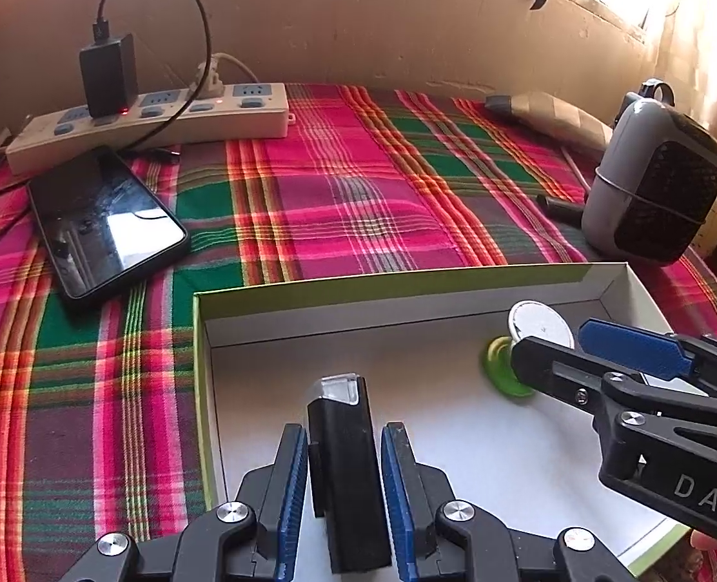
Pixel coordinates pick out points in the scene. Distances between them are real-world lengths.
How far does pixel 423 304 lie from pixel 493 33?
0.454m

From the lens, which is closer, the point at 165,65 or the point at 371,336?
the point at 371,336

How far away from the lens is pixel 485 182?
0.309 meters

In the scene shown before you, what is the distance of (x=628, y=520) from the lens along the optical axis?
13.3cm

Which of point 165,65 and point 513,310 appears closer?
point 513,310

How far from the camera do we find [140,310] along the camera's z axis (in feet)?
0.557

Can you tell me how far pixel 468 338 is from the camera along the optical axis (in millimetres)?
189

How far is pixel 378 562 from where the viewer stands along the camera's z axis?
9.4 centimetres

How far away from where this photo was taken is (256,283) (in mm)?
191

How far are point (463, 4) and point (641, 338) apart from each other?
17.86 inches

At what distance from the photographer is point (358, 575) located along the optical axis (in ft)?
0.363

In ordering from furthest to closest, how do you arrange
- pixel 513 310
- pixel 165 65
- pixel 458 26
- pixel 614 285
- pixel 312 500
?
pixel 458 26 > pixel 165 65 > pixel 614 285 > pixel 513 310 > pixel 312 500

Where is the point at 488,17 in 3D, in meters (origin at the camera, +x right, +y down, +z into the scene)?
(0.169, -0.359, 0.407)

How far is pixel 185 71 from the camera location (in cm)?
37.4

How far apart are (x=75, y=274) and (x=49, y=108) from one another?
338mm

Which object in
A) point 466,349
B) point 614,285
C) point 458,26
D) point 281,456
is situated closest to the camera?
point 281,456

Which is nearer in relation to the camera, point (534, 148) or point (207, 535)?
point (207, 535)

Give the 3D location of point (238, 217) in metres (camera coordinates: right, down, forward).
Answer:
(-0.070, -0.044, 0.224)

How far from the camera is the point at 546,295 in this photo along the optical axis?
8.17 inches

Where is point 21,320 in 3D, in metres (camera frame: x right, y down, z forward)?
(-0.175, 0.010, 0.152)

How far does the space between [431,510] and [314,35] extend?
473 mm

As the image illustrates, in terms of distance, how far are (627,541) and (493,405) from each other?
0.326 ft

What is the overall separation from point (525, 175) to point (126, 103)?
1.166ft
